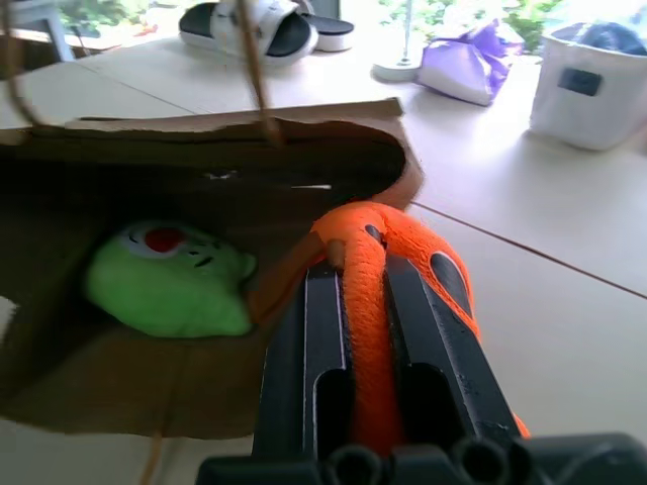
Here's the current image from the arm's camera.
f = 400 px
what's the real distance the paper bag at column 62, row 383 to the green toy at column 166, row 279
Answer in cm.
=> I get 6.8 cm.
Before I pick it up, is the green toy at column 166, row 279 wider than 5 cm? Yes or no?
=> Yes.
